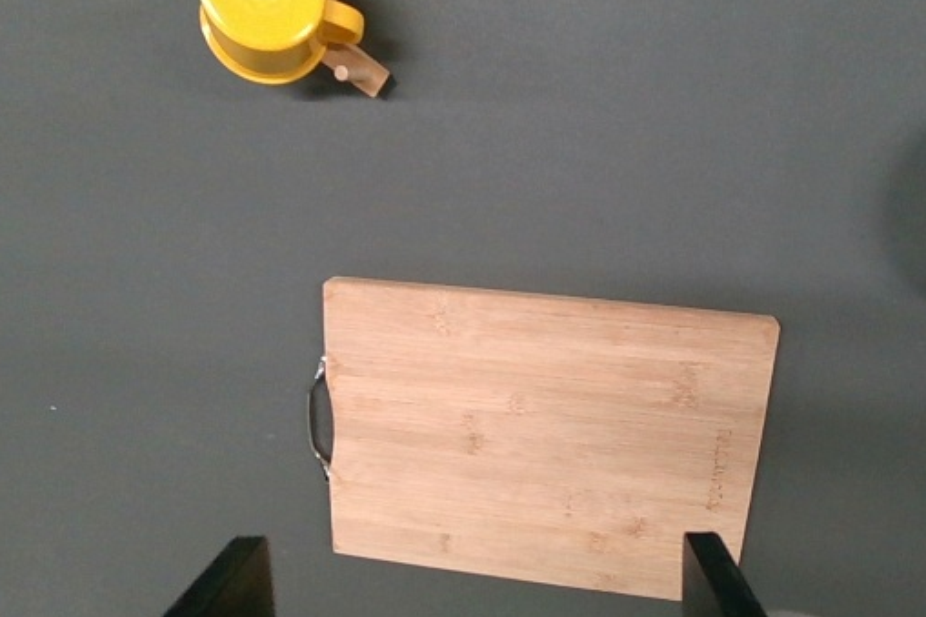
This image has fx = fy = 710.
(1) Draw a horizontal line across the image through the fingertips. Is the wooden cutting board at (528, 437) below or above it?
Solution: above
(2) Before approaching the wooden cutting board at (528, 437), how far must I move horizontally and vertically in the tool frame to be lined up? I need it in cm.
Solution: 1 right / 6 down
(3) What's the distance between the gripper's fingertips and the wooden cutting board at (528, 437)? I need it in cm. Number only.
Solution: 37
